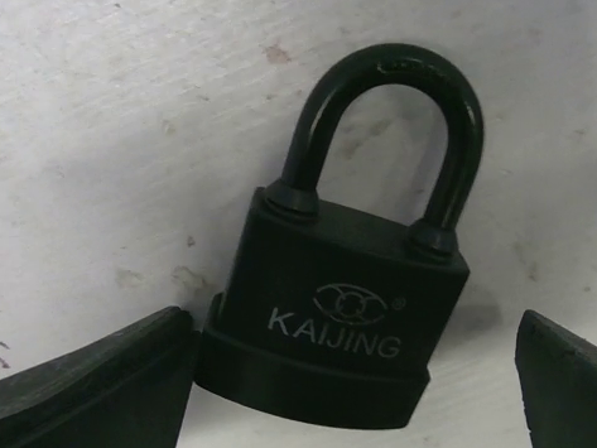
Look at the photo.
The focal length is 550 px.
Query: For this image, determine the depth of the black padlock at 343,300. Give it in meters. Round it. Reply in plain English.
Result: In this image, the depth of the black padlock at 343,300 is roughly 0.12 meters.
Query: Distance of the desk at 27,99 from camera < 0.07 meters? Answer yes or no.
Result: no
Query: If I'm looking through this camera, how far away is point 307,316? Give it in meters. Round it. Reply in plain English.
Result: In camera coordinates, point 307,316 has a depth of 0.12 meters.
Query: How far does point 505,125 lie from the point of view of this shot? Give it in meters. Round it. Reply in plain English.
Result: The image puts point 505,125 at a depth of 0.13 meters.
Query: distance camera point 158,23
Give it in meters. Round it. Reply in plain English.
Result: The estimated depth of point 158,23 from the camera is 0.12 meters.
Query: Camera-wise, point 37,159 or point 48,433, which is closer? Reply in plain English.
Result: Between point 37,159 and point 48,433, the lens is nearest to point 48,433.
